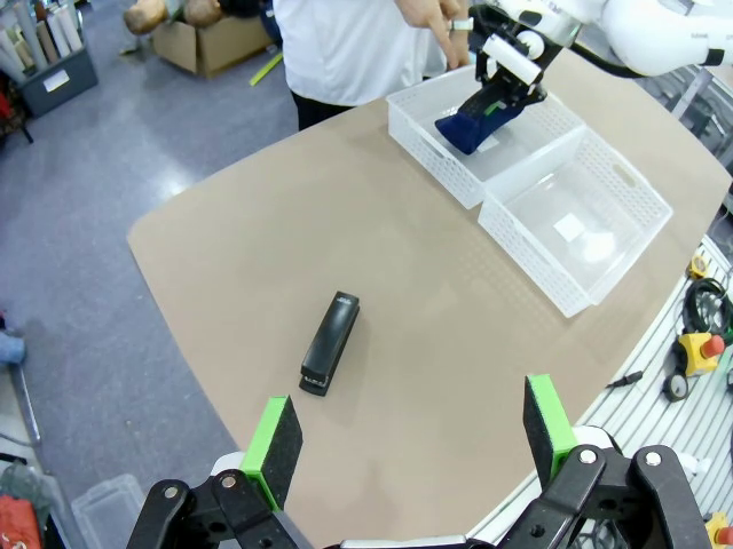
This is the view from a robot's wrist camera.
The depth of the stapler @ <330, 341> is 0.445 metres.
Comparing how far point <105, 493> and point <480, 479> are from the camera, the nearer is point <480, 479>.
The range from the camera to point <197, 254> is 0.535 metres.
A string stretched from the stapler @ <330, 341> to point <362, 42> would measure 0.595 metres.
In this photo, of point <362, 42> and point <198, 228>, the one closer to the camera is point <198, 228>.
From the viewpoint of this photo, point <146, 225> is 0.548 metres away.
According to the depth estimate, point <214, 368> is 0.467 metres from the camera.
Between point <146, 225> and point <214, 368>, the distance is 0.248 metres.
